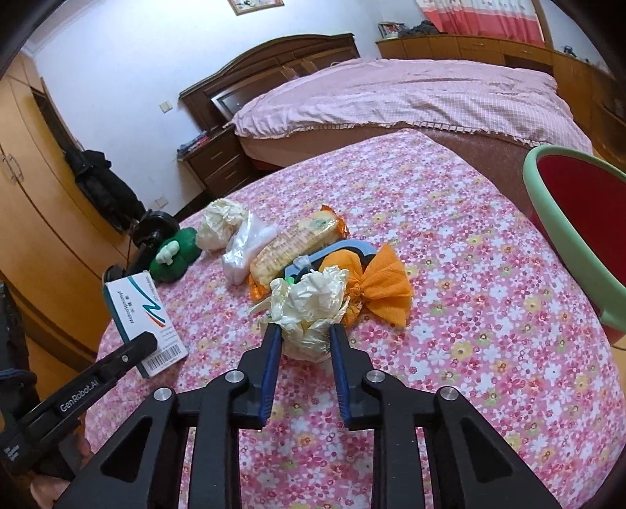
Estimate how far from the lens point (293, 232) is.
About 8.3 inches

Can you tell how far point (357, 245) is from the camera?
About 7.0 inches

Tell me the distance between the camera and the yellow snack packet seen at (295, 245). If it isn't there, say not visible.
About 7.8 inches

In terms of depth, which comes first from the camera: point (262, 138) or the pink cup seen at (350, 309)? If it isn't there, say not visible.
not visible

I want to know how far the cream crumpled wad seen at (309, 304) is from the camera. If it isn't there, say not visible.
About 4.9 inches

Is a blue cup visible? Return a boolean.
False

